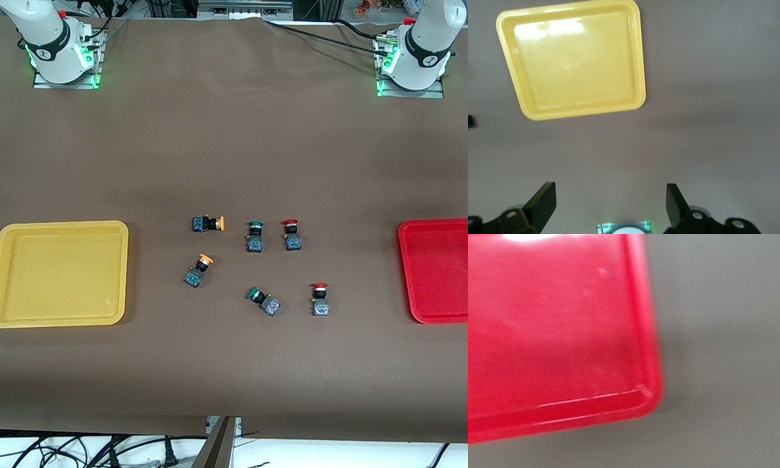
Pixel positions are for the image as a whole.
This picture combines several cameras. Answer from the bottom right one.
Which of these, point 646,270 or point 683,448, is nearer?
point 646,270

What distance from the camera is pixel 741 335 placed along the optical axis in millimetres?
510

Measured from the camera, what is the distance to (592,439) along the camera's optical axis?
1.749 ft

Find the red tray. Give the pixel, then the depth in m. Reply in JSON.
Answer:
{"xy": [490, 316], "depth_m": 0.499}

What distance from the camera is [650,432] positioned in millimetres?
532

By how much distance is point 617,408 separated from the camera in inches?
19.72

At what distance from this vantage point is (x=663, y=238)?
1.594 feet

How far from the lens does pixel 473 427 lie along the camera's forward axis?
514 millimetres

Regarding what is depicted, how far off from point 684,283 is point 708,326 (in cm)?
6.0

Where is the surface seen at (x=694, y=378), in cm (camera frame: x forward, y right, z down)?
(51.9, 8.8, 3.4)

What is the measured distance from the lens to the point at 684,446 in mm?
537

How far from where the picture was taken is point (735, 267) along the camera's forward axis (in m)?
0.494

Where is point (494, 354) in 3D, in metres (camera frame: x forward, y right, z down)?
(0.508, -0.154, 0.004)

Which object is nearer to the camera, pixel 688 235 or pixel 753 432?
pixel 688 235

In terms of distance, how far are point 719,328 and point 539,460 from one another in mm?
280

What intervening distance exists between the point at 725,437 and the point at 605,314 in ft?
0.717

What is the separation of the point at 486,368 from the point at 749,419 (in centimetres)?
33.3

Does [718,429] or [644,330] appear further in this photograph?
[718,429]
